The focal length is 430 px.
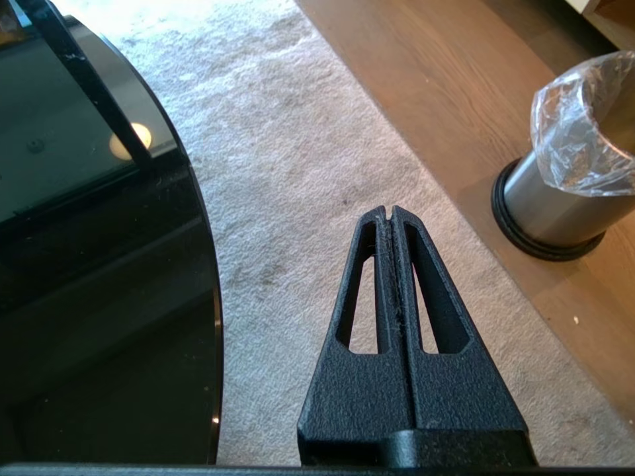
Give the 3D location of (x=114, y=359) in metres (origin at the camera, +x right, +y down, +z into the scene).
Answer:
(-0.133, 0.080, 0.293)

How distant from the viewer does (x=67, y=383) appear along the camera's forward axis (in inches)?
11.29

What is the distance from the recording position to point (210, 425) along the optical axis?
27.7cm

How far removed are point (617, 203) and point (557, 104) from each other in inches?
7.09

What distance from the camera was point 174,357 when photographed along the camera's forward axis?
0.962 feet

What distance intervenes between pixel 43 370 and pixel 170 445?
0.098 m

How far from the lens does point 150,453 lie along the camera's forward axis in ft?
0.883

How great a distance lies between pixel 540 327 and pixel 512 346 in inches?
2.54

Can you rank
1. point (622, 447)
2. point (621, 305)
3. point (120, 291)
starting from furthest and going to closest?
point (621, 305) > point (622, 447) > point (120, 291)

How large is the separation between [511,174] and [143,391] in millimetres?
778

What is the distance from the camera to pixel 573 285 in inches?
30.68

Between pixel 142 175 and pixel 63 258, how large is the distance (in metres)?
0.082

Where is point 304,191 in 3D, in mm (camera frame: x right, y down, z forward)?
(-23, -91, 870)

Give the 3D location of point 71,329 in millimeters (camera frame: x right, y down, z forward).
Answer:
(-164, 62, 301)

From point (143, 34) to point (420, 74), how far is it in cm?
65.2

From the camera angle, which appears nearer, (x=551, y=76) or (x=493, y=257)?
(x=493, y=257)

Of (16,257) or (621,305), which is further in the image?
(621,305)

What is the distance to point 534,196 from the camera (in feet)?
2.413

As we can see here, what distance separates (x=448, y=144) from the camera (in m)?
0.915

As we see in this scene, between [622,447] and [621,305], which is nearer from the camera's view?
[622,447]

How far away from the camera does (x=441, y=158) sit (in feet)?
2.950

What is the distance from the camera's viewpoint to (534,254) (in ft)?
2.618

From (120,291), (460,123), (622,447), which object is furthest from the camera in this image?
(460,123)
